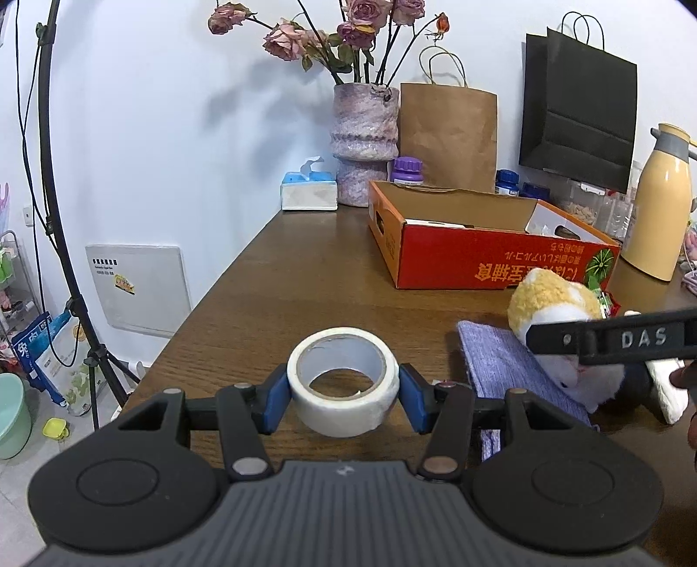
1. Filling the blank in 'the white plush toy near (543,298) is to the ___ of the white tape roll near (340,347)', which word makes it false, left or right?
left
2. Which vertical line of a 3x3 composition grid lies farther from the white plush toy near (543,298): right or left?
left
